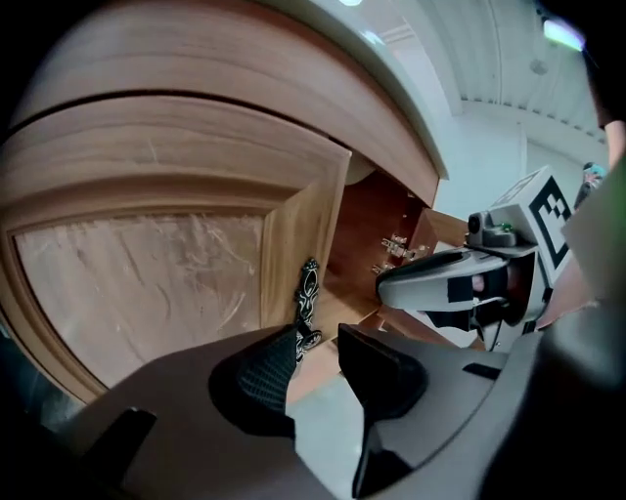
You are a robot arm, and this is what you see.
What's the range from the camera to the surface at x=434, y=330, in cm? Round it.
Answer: 27 centimetres
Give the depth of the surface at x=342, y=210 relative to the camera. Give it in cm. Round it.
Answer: 46 centimetres
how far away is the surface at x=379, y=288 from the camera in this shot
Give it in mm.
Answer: 126 millimetres
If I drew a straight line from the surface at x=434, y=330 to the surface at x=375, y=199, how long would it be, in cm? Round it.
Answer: 36 centimetres
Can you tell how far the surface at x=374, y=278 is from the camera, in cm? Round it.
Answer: 39 centimetres
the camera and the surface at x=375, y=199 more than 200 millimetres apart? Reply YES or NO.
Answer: YES
